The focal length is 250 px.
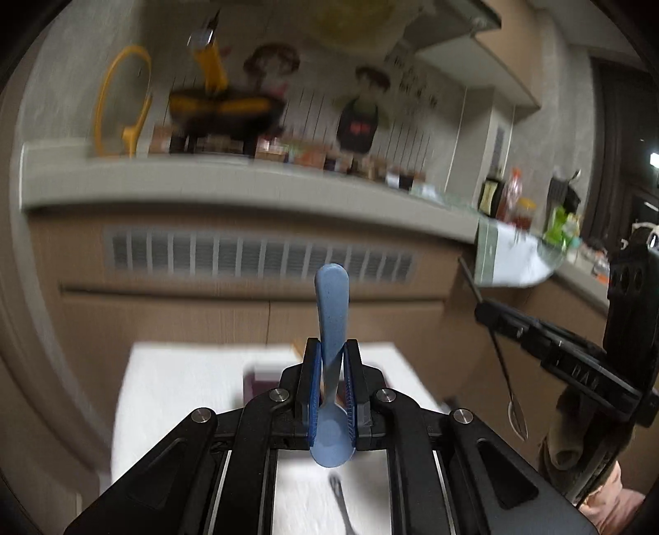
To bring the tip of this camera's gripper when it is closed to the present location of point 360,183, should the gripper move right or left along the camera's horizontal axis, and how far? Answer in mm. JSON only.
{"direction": "right", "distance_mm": 47}

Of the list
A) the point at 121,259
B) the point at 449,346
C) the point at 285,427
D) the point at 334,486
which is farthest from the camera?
the point at 449,346

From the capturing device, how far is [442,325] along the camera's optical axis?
2.116 ft

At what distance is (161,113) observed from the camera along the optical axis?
58.4 centimetres

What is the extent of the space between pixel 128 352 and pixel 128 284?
15.7 cm

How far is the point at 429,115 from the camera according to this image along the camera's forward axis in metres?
0.91

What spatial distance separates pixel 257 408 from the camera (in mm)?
75

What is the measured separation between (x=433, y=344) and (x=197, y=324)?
60.4 centimetres

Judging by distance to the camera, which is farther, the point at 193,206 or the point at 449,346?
the point at 449,346

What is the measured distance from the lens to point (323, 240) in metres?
0.41

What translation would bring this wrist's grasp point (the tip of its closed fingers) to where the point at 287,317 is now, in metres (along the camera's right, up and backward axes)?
(-0.079, -0.038, -0.330)

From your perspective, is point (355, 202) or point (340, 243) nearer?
point (355, 202)

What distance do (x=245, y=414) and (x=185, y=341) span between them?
42.0cm

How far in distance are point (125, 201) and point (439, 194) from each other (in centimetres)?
117.9

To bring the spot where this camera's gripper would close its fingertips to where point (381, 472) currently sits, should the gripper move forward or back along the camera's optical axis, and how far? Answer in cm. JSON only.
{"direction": "forward", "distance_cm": 14.5}

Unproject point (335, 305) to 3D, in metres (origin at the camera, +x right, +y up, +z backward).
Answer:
(0.002, -0.011, -0.104)

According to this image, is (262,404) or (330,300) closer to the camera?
(262,404)

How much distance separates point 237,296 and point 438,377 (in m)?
0.74

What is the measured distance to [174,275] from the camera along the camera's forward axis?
0.35 metres

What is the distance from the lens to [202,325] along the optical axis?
406mm

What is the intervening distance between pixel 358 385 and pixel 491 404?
1067 mm

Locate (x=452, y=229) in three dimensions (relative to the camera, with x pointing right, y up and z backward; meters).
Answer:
(0.248, 0.100, -0.469)

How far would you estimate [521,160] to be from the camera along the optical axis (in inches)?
33.72

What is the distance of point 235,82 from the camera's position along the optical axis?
0.64 m

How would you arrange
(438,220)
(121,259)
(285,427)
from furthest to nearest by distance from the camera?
(438,220), (121,259), (285,427)

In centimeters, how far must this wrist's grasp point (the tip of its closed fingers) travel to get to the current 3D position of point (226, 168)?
27.5

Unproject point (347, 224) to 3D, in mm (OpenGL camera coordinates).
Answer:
(29, 90, -417)
